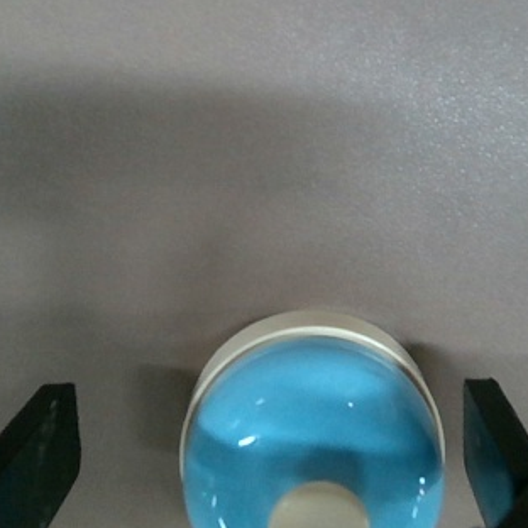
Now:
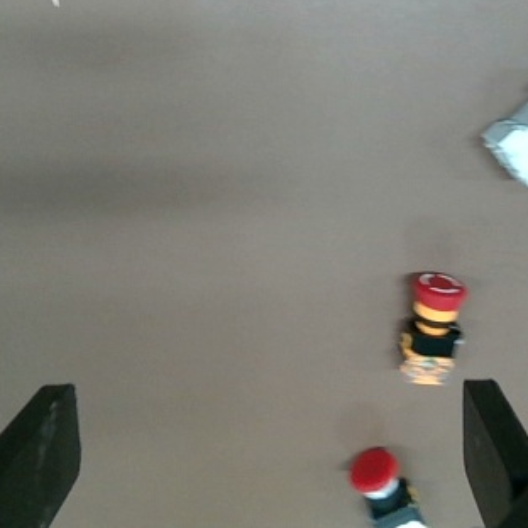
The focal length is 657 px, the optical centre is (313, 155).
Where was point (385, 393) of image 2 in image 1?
out of view
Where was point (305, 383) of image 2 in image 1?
out of view
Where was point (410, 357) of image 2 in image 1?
out of view
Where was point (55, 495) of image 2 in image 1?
on the gripper
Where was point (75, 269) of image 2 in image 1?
out of view
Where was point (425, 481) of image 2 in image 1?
out of view
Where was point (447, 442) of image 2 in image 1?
out of view
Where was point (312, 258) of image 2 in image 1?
out of view
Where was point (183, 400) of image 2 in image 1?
out of view
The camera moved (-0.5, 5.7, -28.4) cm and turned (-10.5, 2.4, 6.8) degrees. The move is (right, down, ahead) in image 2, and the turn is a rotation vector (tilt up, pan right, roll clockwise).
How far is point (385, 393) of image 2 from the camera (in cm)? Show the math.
Same point in image 1: out of view, so can't triangulate
Depth ~ 50.8 cm
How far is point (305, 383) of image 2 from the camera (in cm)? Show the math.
Same point in image 1: out of view, so can't triangulate
Depth ~ 49.9 cm
